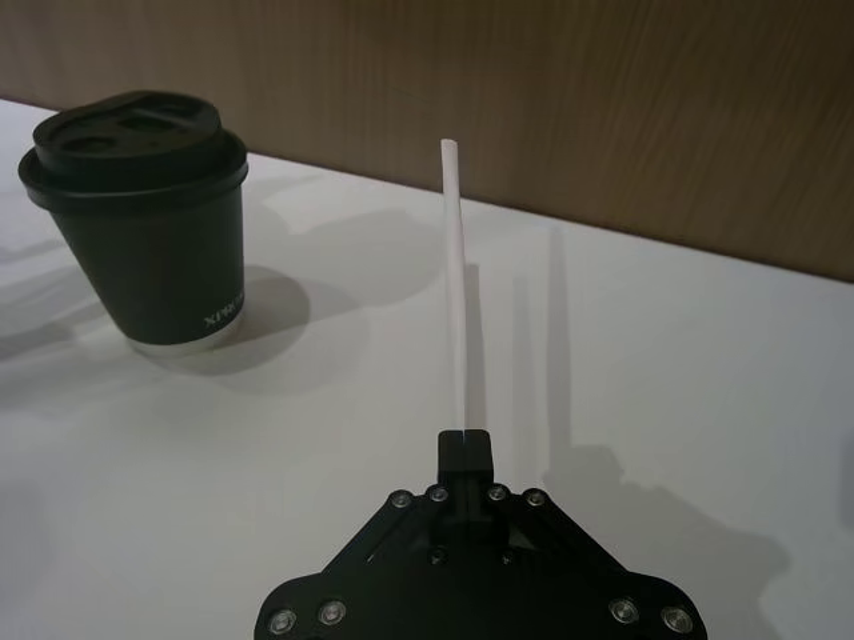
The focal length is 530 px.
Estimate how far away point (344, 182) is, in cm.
43.5
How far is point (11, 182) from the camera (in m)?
0.392
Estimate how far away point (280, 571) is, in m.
0.190
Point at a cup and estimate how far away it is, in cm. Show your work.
Position in the image: (162, 226)
Edges: (79, 265), (246, 152)
Span in pixels = sqrt((246 - 79)^2 + (265 - 152)^2) = 202 px
True span: about 8.7 cm
Distance = focal length * true span / span in pixels = 530 * 8.7 / 202 = 22.8 cm
